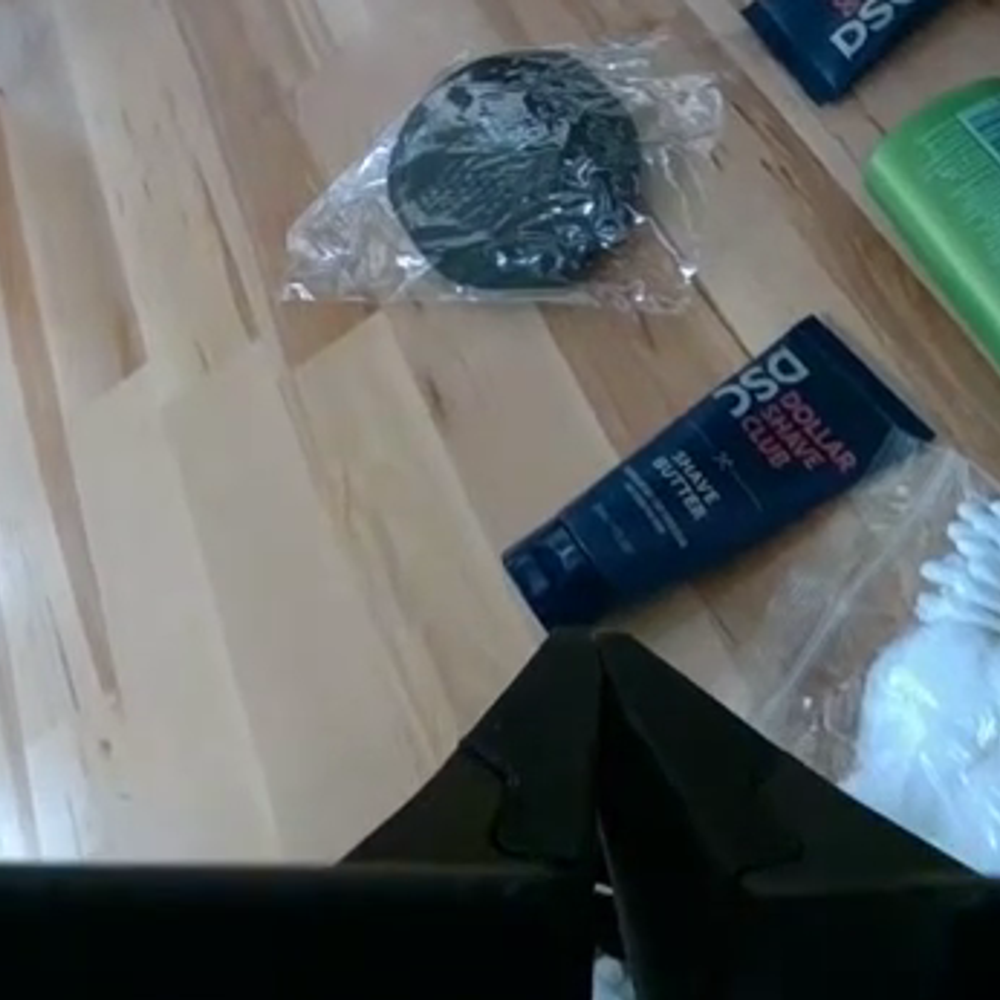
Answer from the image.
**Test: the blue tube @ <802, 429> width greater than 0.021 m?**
yes

